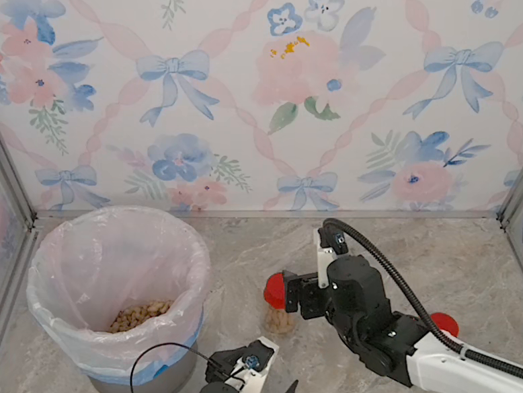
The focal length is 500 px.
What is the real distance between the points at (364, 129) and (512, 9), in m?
0.332
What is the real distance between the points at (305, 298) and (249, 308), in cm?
31.2
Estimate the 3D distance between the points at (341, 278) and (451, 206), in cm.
75.5
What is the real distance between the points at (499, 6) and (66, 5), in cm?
76.8
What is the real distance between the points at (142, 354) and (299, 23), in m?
0.663
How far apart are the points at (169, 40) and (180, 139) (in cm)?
22.0
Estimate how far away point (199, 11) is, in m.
0.906
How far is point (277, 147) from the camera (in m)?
1.127
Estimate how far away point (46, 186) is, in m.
1.202
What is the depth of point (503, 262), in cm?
114.8
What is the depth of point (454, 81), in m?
1.006
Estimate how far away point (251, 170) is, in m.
1.176
